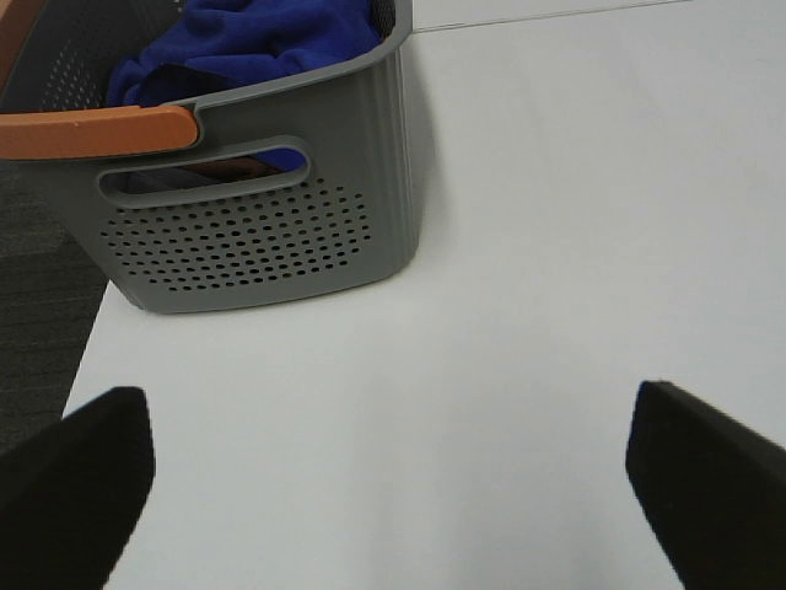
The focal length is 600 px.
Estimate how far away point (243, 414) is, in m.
0.405
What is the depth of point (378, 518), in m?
0.352
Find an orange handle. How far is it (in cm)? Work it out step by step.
Position in the image: (97, 130)
Edges: (97, 108), (100, 156)
Size in the image = √((100 − 97)² + (156 − 108)²) = 48 px
Real size ≈ 2.5 cm
Depth = focal length × real size ÷ size in the image = 600 × 2.5 ÷ 48 = 31.2 cm
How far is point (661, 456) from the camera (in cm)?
11.0
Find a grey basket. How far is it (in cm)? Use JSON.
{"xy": [264, 235], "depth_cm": 39.3}
